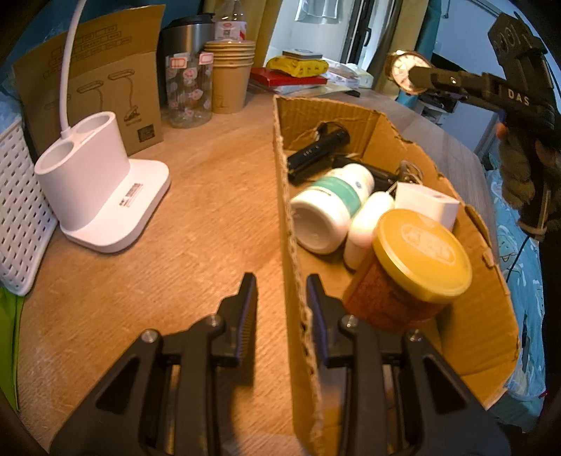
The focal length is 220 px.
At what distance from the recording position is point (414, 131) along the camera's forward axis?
376 mm

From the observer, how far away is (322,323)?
0.245 feet

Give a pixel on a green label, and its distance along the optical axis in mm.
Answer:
(341, 192), 129 mm

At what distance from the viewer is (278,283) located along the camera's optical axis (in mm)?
134

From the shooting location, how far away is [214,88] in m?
0.253

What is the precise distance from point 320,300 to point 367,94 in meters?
0.627

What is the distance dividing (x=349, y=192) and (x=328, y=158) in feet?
0.330

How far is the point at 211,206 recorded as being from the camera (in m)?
0.168

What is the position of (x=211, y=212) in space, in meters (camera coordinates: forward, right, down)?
(0.164, -0.053, -0.011)

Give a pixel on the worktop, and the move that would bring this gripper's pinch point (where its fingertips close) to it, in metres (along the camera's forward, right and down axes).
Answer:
(175, 218), offset (0.025, -0.081, -0.041)

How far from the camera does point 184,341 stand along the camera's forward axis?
6.3cm

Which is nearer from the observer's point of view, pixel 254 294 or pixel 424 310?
pixel 424 310

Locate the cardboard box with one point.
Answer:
(385, 116)

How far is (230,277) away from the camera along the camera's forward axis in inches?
5.21

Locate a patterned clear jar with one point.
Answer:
(189, 91)

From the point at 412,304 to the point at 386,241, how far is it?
28 millimetres

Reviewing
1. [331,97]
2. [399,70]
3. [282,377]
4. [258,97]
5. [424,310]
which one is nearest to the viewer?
[424,310]

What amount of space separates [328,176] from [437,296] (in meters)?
0.106

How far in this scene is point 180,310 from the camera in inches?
4.42

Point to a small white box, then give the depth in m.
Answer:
(425,205), 0.107 m

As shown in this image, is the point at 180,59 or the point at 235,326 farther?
the point at 180,59

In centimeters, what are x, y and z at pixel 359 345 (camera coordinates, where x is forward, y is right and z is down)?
(6.1, 2.7, 4.0)
